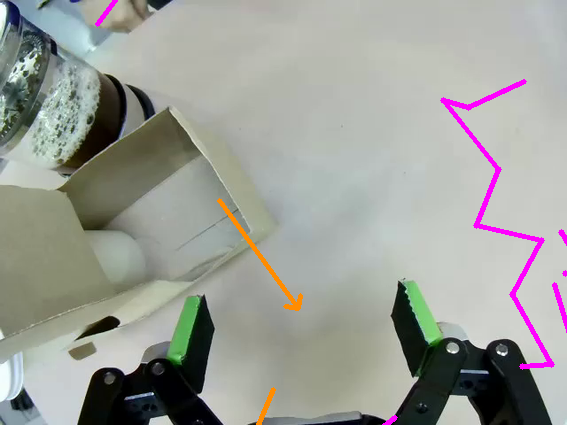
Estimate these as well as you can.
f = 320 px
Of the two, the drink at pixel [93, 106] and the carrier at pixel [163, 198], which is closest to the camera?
the drink

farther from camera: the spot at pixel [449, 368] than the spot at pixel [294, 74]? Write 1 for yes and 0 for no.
0

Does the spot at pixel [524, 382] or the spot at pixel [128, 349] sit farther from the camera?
the spot at pixel [128, 349]

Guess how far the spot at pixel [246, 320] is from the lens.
0.237 meters

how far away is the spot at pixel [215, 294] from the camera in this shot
0.242 meters

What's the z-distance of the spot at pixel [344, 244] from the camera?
0.231 meters

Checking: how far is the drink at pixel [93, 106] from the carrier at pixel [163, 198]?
0.097 meters

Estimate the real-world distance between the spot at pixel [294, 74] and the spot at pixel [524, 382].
0.250 meters

